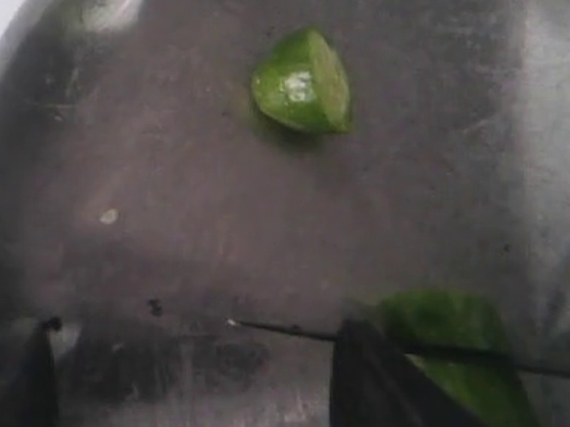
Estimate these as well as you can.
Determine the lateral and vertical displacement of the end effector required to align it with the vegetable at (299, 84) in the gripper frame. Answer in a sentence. The gripper is lined up with the vegetable at (299, 84) once it moves 2.1 centimeters right and 3.7 centimeters up.
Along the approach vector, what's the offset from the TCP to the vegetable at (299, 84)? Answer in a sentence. The gripper's remaining advance to be level with the vegetable at (299, 84) is 4.5 centimeters.
